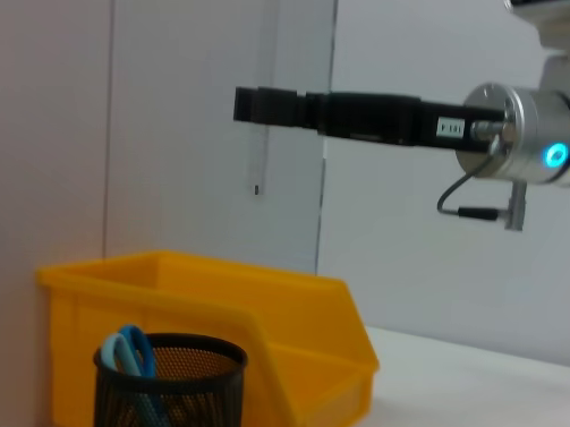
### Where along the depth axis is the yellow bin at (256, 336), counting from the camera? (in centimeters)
41.7 cm

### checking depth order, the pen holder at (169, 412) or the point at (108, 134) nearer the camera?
the pen holder at (169, 412)

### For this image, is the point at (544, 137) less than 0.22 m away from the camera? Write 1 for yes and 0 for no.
0

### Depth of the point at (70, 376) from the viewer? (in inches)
19.9 in

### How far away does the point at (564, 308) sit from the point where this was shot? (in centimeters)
79.3 cm

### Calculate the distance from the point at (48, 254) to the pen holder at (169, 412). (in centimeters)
21.1 cm

